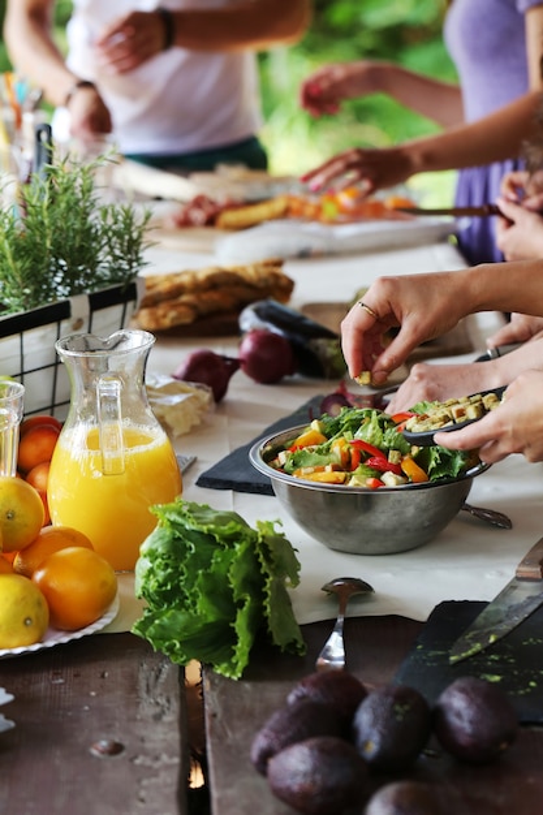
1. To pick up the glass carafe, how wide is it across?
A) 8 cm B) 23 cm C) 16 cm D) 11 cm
D
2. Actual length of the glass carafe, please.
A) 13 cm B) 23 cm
B
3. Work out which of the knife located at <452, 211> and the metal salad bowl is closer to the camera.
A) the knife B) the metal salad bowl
B
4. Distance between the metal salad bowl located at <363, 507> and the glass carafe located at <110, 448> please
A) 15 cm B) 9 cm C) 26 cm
C
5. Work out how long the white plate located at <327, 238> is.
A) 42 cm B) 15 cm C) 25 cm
A
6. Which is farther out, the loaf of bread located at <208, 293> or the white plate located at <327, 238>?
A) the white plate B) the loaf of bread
A
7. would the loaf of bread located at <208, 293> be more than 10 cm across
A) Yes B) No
B
